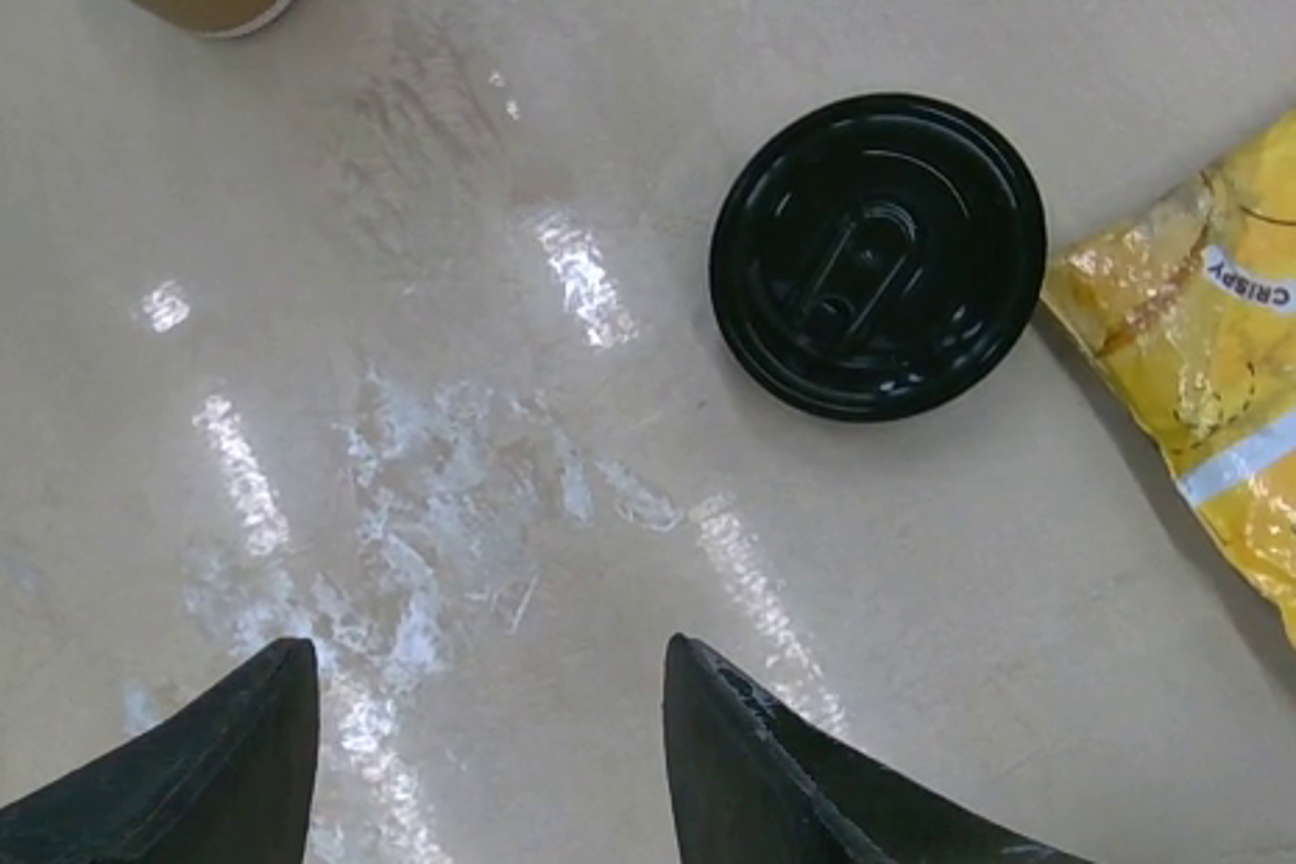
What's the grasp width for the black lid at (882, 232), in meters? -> 0.091 meters
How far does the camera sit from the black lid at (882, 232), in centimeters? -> 31.6 centimeters
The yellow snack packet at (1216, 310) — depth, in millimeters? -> 309 millimeters
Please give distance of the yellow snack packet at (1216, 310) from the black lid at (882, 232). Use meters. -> 0.097 meters
